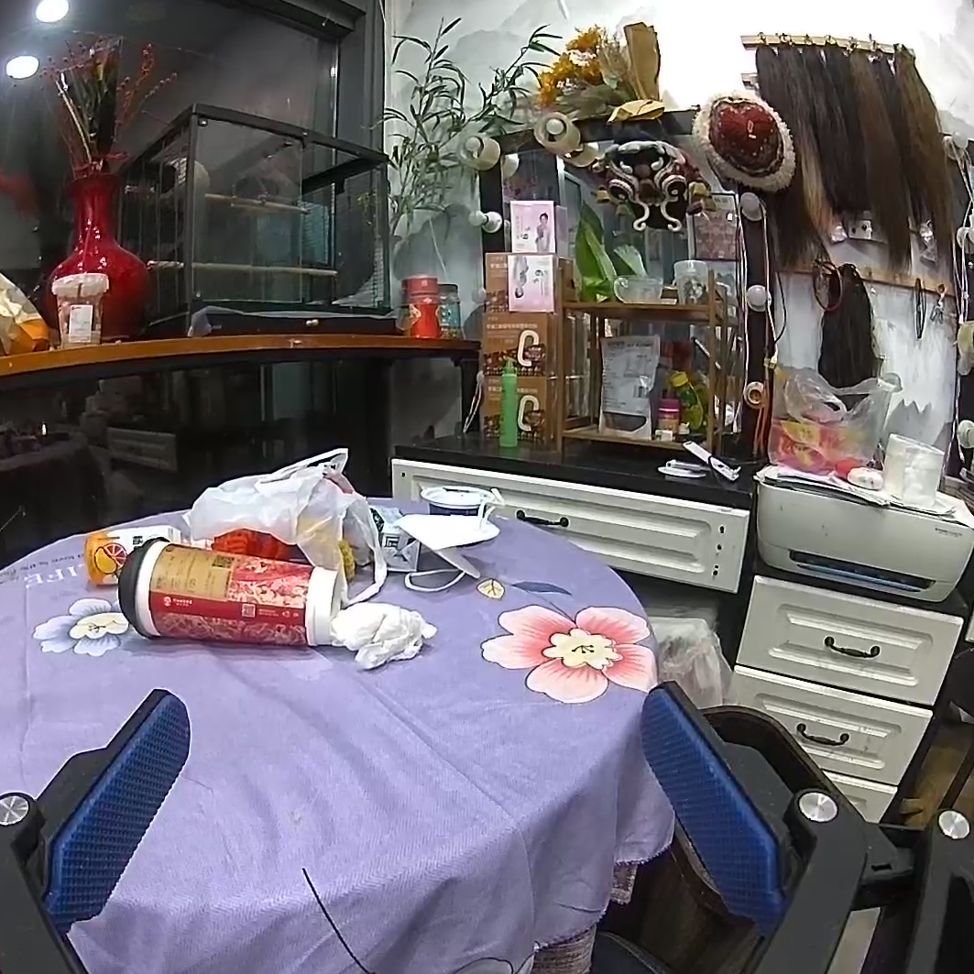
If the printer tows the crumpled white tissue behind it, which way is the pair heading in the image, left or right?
right

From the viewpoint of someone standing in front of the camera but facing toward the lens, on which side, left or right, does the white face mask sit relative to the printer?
right

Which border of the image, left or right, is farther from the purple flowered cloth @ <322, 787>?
right

